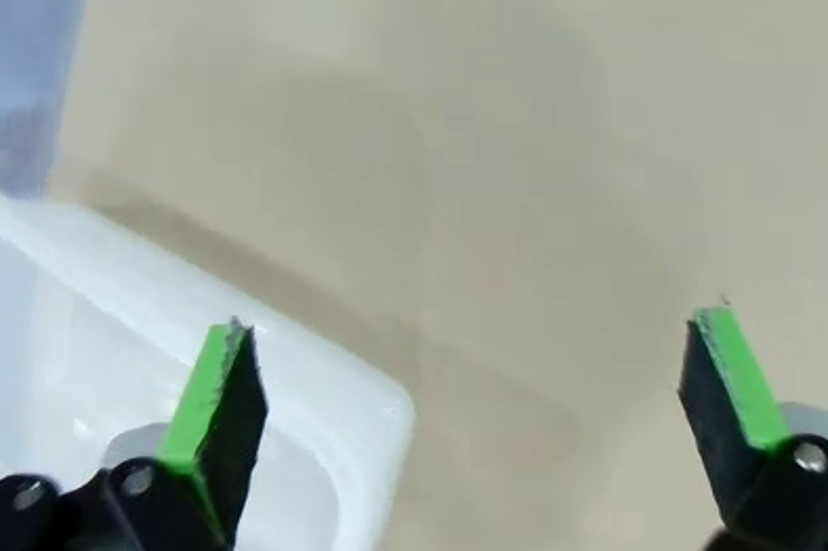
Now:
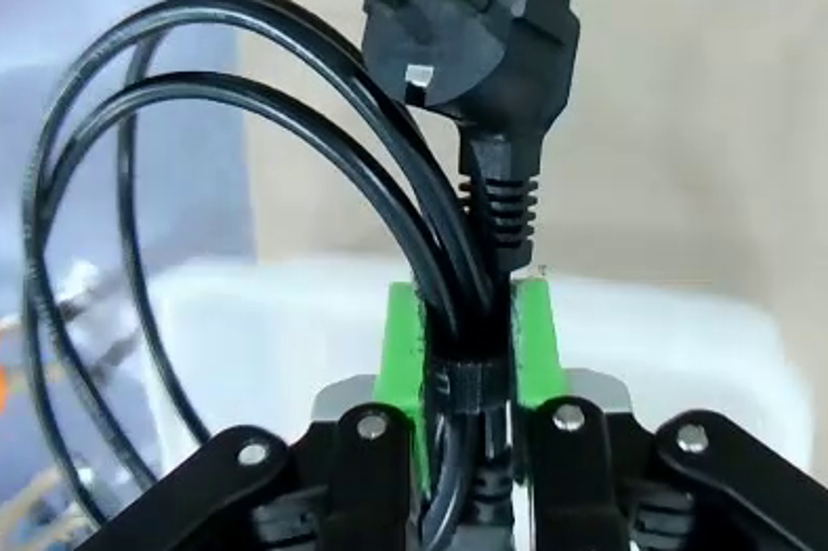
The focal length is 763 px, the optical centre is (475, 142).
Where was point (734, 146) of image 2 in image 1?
[426, 251]
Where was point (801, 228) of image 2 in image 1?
[461, 339]
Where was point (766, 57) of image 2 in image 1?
[475, 189]
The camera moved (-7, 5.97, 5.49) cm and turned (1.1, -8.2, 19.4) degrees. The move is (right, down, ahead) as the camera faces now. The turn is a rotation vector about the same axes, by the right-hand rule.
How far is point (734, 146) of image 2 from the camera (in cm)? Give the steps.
Same point in image 1: (426, 251)
Lens distortion: too large to triangulate
Depth by eye ≈ 34.8 cm
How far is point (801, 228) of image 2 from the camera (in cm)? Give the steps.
Same point in image 1: (461, 339)
Lens distortion: too large to triangulate
Depth by eye ≈ 34.0 cm
